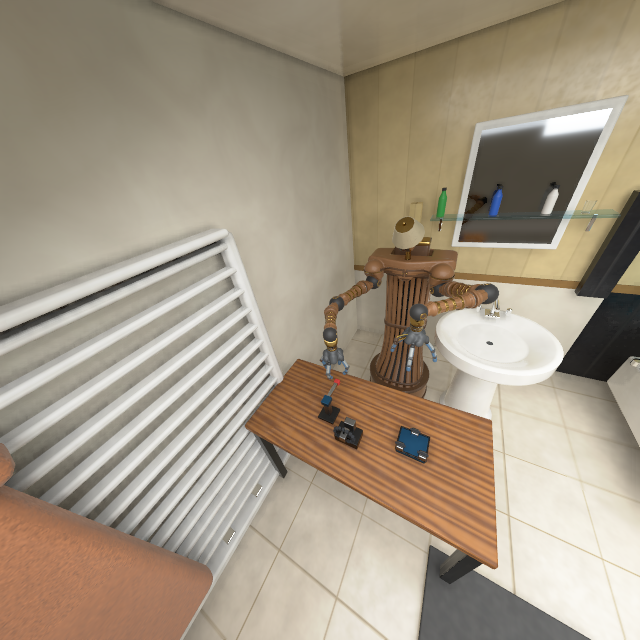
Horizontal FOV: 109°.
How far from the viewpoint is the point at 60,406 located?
708mm

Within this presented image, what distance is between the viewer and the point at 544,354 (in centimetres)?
149.3

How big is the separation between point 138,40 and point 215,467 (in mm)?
1912

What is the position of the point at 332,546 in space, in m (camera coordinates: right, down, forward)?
(0.087, 1.576, 1.564)

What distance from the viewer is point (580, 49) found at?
1.31 meters

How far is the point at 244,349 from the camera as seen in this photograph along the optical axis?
1.39 meters

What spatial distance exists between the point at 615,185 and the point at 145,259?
2.82m

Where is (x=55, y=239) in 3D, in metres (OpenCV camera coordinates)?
(-0.809, -0.246, 0.688)

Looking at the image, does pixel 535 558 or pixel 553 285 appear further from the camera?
pixel 553 285

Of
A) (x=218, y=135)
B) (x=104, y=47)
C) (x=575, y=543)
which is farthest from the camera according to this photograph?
(x=575, y=543)

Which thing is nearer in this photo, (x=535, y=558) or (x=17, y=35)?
(x=17, y=35)

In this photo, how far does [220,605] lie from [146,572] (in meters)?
0.98

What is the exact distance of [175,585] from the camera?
1014mm

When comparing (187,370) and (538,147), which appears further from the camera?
(538,147)

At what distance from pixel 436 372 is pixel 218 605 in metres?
2.61

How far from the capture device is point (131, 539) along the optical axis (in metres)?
0.86

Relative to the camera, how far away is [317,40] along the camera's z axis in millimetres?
1227

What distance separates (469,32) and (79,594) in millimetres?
3294

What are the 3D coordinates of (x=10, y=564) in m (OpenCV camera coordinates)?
(-0.770, 0.608, 0.559)

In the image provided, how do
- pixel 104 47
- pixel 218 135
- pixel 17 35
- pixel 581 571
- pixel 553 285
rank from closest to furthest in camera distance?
pixel 17 35 < pixel 104 47 < pixel 218 135 < pixel 581 571 < pixel 553 285

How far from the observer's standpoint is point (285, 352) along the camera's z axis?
1873 millimetres

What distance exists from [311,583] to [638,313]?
3.20 meters

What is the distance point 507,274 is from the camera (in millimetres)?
2117
